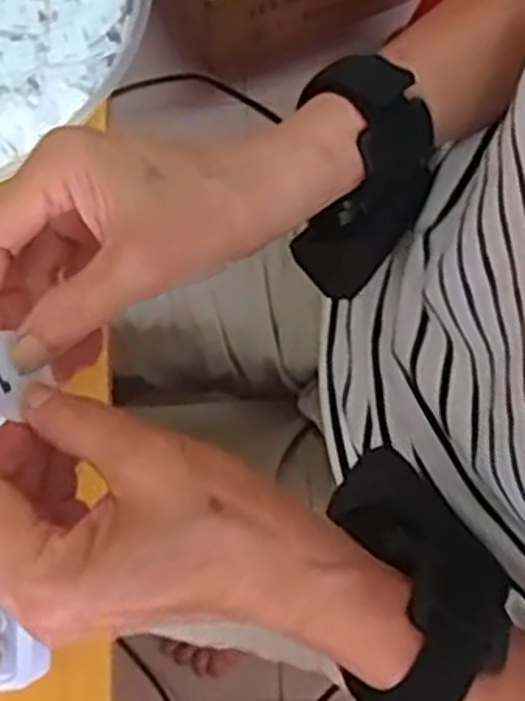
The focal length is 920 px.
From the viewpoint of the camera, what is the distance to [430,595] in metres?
0.305

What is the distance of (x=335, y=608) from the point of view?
0.287m

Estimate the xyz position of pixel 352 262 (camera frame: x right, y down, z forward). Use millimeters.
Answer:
(38, -38, 389)

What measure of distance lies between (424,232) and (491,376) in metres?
0.084

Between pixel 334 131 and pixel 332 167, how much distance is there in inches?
0.54

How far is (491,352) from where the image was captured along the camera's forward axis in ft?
1.064

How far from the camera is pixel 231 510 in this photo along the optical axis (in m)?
0.283

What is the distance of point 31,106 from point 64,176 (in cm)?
14.4

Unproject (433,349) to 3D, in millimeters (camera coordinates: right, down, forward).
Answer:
(68, -1, 369)

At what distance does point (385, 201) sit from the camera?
1.244ft

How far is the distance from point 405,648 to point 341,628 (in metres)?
0.020

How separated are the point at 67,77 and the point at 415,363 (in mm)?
218

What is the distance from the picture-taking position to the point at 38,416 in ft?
0.995

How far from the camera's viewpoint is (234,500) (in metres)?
0.285

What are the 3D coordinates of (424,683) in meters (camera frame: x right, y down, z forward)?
(0.049, 0.099, 0.294)

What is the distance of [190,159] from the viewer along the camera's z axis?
1.033ft

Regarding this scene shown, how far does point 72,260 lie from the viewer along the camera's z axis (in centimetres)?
34.5
